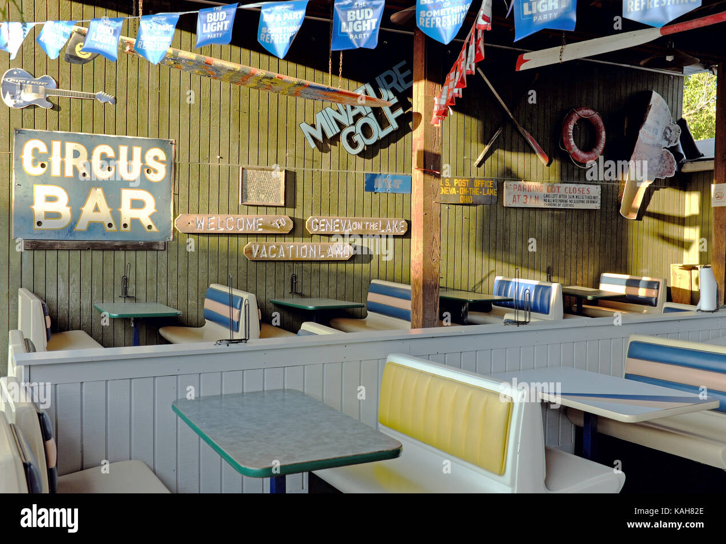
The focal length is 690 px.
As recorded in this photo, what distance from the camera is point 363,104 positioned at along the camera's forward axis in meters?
5.82

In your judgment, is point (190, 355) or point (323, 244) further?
point (323, 244)

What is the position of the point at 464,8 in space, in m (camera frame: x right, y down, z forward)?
(0.54, -1.39, 3.65)

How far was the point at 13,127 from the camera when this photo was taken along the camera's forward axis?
538 centimetres

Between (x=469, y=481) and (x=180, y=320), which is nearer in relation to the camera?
(x=469, y=481)

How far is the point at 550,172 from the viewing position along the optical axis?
25.4 feet

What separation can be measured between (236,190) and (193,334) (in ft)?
4.52

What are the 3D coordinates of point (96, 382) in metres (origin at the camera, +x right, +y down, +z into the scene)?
(-1.04, 0.43, 2.68)

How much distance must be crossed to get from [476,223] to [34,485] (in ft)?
19.6

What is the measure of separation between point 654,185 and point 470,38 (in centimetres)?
473

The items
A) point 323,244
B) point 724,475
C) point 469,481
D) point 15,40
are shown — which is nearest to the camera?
point 469,481

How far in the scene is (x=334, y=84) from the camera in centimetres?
658

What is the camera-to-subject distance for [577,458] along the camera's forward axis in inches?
116

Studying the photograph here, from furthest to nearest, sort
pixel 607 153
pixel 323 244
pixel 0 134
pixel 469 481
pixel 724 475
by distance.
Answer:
pixel 607 153 > pixel 323 244 > pixel 0 134 > pixel 724 475 > pixel 469 481

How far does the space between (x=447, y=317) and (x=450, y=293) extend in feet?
1.51

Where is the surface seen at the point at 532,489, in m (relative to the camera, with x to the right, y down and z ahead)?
(0.62, 0.79, 2.51)

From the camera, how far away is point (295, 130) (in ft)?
21.1

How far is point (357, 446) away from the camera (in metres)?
2.15

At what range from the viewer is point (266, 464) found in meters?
1.96

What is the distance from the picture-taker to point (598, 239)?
8058mm

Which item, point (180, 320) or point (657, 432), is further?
point (180, 320)

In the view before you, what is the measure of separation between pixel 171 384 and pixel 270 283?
353 centimetres
